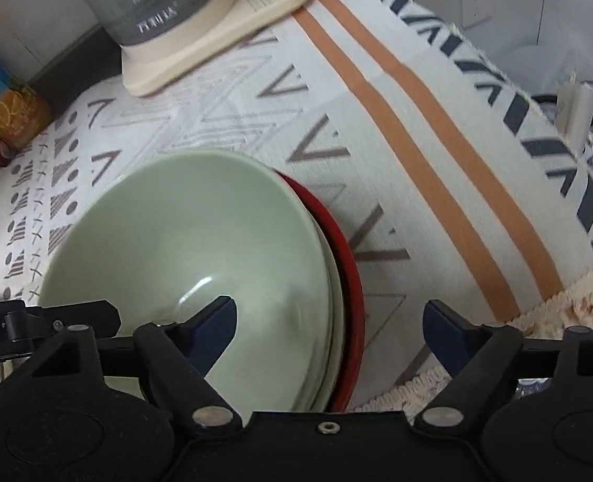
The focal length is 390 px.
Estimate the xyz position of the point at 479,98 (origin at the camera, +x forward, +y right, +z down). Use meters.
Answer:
(0.240, 0.128, -0.100)

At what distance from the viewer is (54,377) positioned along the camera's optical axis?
0.064 meters

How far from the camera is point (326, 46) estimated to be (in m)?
0.314

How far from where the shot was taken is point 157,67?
0.348 m

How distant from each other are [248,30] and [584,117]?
0.583 m

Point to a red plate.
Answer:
(350, 279)

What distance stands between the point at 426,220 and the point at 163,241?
15.0 centimetres

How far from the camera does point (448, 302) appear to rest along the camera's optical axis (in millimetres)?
207

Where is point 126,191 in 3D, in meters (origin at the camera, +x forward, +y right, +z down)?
(0.168, -0.079, -0.022)

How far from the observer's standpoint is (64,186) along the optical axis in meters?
0.366

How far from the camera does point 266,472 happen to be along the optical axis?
0.048m

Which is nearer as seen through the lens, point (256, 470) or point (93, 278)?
point (256, 470)

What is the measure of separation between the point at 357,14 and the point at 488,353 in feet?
1.112

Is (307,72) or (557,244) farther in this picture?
(307,72)

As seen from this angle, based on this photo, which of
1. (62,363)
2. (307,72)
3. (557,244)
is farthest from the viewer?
(307,72)

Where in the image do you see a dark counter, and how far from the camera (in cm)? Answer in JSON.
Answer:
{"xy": [72, 53], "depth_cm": 43.0}

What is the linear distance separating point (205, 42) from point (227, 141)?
0.403ft

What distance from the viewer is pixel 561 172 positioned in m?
0.207

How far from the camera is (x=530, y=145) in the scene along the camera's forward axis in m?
0.219
